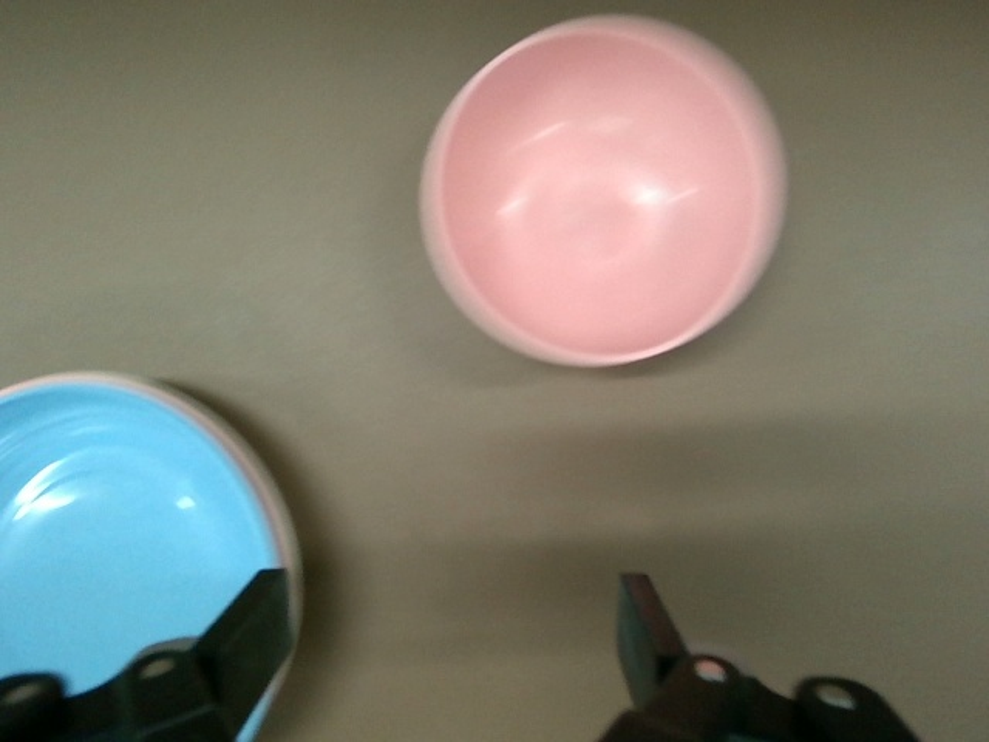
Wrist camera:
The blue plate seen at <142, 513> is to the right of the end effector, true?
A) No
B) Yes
A) No
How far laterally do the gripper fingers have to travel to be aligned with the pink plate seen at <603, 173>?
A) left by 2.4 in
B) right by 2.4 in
B) right by 2.4 in
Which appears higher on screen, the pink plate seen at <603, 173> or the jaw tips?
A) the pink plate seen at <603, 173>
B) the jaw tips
A) the pink plate seen at <603, 173>
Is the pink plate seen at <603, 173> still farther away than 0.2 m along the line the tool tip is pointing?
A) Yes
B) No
B) No
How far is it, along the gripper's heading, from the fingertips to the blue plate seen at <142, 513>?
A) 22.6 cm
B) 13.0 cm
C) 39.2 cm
B) 13.0 cm
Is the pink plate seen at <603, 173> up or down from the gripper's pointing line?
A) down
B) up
B) up
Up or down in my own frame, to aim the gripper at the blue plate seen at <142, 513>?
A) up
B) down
B) down
